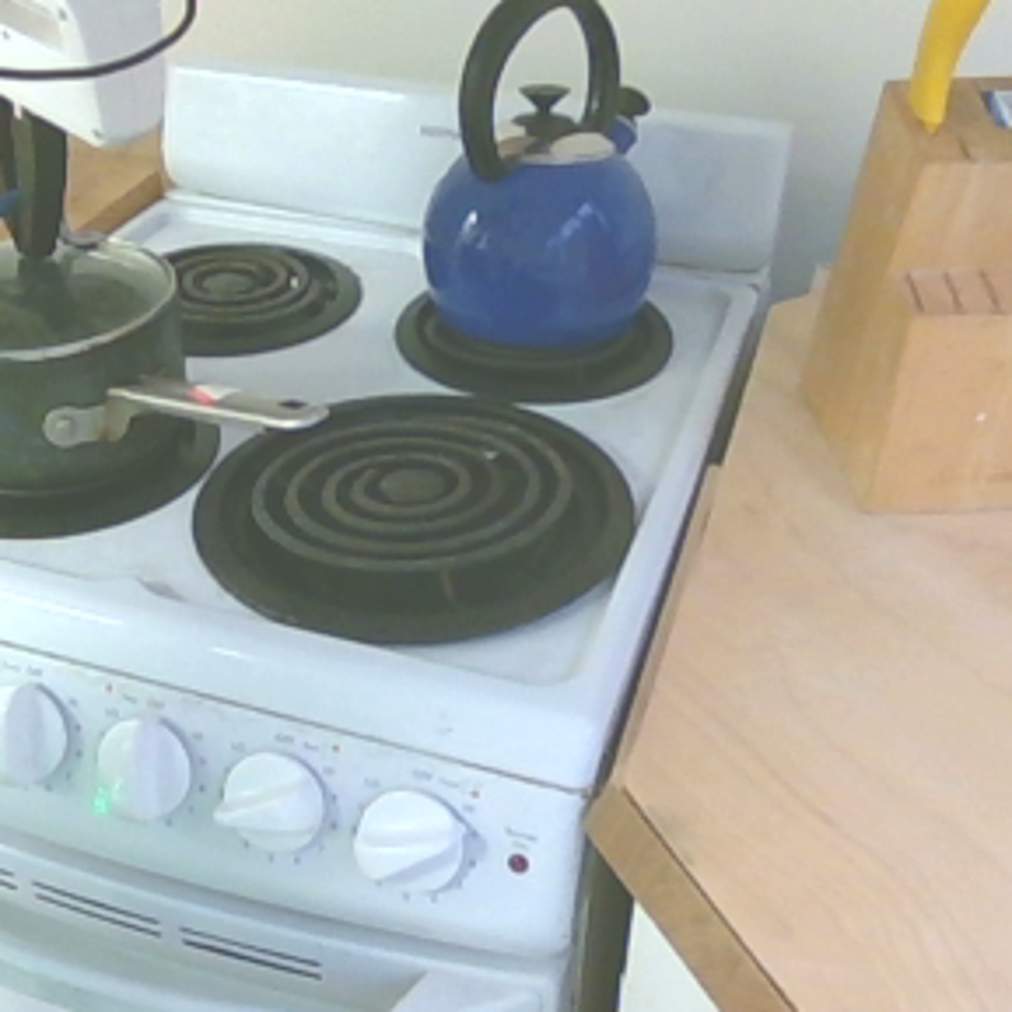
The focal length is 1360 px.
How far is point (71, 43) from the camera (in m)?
0.609
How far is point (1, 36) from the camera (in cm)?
64.8
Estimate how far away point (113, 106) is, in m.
0.613
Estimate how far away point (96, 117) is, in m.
0.616
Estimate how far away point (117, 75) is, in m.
0.608
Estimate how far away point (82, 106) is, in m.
0.623
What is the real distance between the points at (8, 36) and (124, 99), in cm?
7.7
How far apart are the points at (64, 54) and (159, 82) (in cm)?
4.4
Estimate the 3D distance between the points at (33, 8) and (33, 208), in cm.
11.7
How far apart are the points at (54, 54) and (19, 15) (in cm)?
3.2
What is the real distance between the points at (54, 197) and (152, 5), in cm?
14.4
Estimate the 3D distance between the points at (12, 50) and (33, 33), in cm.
2.3
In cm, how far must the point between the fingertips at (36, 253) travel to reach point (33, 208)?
3.8
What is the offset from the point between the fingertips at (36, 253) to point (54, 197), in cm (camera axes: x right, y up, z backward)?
1.6, 2.5, 2.6
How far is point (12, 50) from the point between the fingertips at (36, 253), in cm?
12.7
